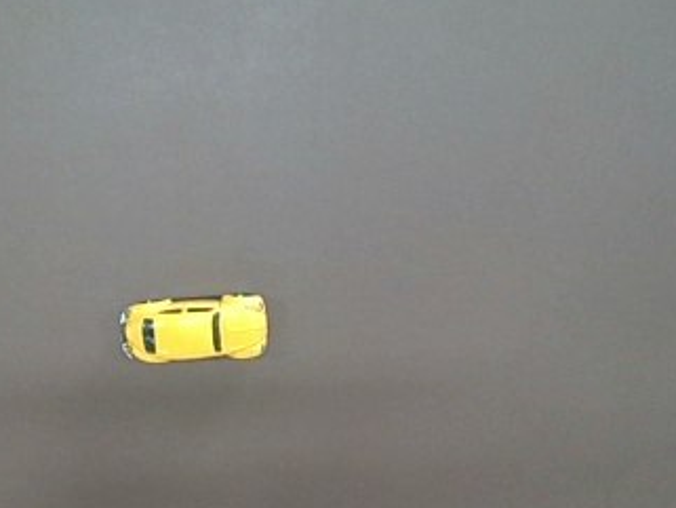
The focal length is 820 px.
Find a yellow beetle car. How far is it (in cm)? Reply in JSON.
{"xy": [167, 329], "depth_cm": 59.7}
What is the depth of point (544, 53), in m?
0.584
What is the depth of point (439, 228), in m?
0.611
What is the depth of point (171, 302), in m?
0.616
